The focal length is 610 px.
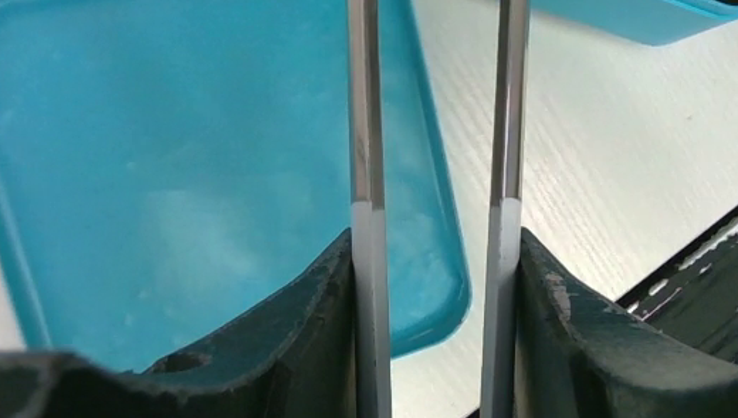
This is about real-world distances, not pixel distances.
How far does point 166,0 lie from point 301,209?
105 millimetres

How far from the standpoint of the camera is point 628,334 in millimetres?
82

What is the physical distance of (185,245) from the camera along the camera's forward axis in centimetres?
27.7

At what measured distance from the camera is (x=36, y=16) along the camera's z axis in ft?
0.862

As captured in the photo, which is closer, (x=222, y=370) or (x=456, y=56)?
(x=222, y=370)

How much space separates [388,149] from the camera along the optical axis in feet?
0.905

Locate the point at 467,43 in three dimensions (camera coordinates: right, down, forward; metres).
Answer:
(0.046, -0.076, 0.274)

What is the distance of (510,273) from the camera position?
0.123 meters

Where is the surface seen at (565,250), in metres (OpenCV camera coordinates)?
(0.095, 0.020, 0.289)

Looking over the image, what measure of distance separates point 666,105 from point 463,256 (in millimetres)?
124

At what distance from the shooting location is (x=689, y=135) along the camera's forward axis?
28.5 centimetres

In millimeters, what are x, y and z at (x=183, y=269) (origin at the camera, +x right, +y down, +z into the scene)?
(-78, 25, 278)

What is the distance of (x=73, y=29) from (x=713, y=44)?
0.292m

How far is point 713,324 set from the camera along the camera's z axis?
11.66 inches

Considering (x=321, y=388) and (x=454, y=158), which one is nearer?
(x=321, y=388)

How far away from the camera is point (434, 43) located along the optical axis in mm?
274

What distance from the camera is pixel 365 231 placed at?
0.125m

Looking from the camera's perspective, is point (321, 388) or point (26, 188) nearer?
point (321, 388)

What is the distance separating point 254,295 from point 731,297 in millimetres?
234

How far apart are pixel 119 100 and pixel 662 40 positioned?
239mm

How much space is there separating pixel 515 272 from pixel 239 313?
184 millimetres
